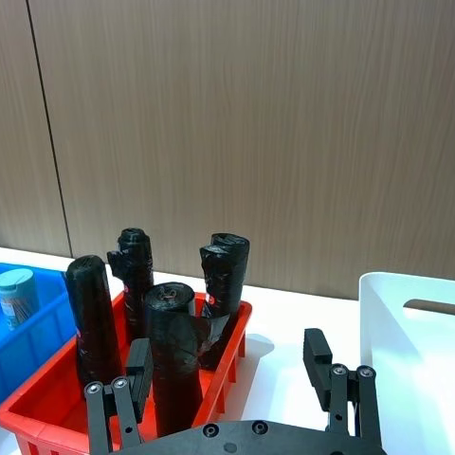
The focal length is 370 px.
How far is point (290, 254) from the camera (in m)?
0.616
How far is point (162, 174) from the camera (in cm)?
63.6
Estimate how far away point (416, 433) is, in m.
0.376
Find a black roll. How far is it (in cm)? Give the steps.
Position in the image: (86, 284)
Opposite edges: (75, 322), (112, 317)
Span in the image = sqrt((112 - 75)**2 + (322 - 317)**2) = 37 px
Actual span ~ 3.7 cm
Distance = focal length * actual span / span in the image = 370 * 3.7 / 37 = 37.0 cm
